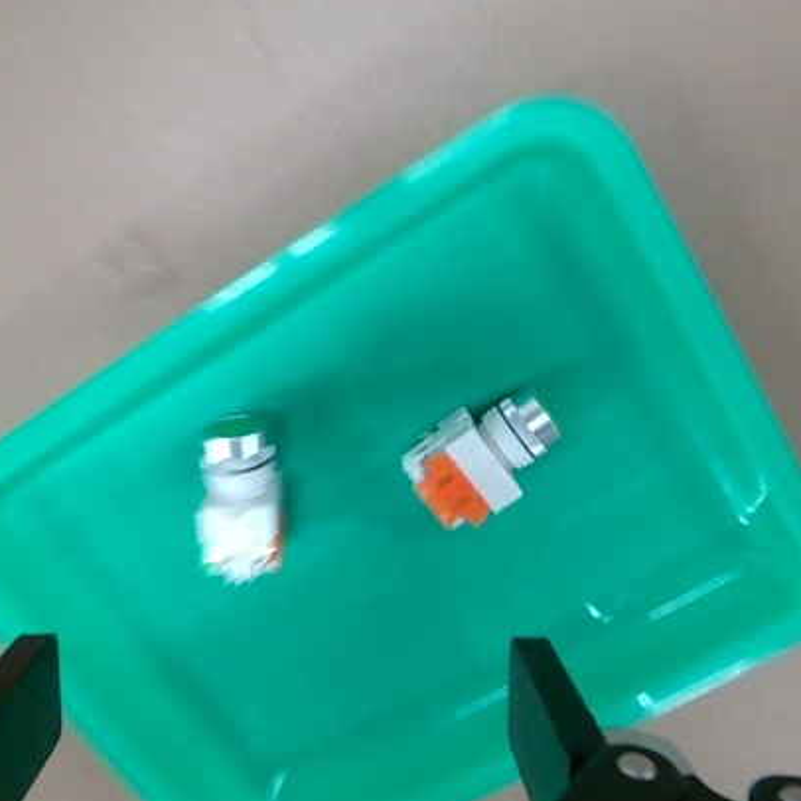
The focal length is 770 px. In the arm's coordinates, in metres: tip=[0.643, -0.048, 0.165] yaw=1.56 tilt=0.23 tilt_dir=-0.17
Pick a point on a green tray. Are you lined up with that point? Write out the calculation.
Green tray: at (326, 693)
Going straight down, the gripper lands at: (324, 389)
Offset right in the picture ≈ -0.003 m
Offset up in the picture ≈ -0.159 m
Picture right, in the arm's axes = (cos(yaw), sin(yaw)) = (cos(1.56), sin(1.56)) = (0.011, 1.000)
Picture up, in the arm's axes = (-sin(yaw), cos(yaw)) = (-1.000, 0.011)
Move = offset right × picture right + offset up × picture up = -0.003 × (0.011, 1.000) + (-0.159) × (-1.000, 0.011) = (0.159, -0.005) m
Goal = tip + move = (0.643, -0.048) + (0.159, -0.005) = (0.802, -0.053) m
Distance to move = √(0.159² + (-0.005)²) = 0.159 m
Lined up (within 0.02 m)? 0.159 ≥ 0.02, so no
